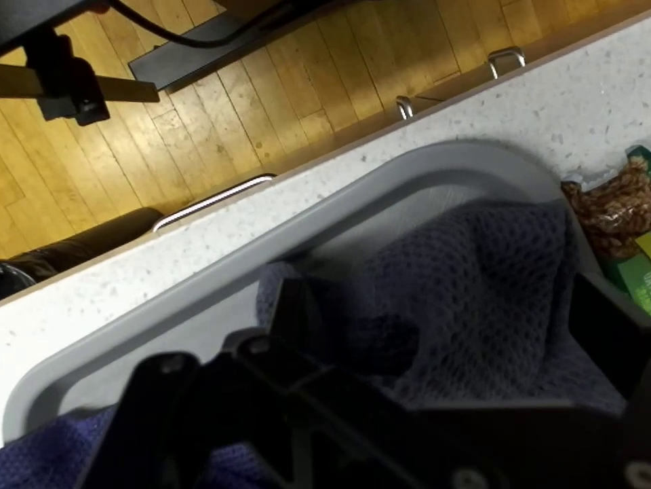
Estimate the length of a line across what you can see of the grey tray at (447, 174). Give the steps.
Physical size ~ 26.1 cm
Edge pixels: (14, 388), (524, 158)
Size in pixels = sqrt((524 - 14)**2 + (388 - 158)**2) = 559 px
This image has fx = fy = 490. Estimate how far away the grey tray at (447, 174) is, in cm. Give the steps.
Depth = focal length * physical size / size in pixels = 490 * 26.1 / 559 = 22.9 cm
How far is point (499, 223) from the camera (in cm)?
19.8
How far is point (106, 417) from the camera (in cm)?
25.0
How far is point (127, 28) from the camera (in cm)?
103.1
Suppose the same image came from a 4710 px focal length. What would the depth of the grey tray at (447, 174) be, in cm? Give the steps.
Depth = focal length * physical size / size in pixels = 4710 * 26.1 / 559 = 219.9 cm
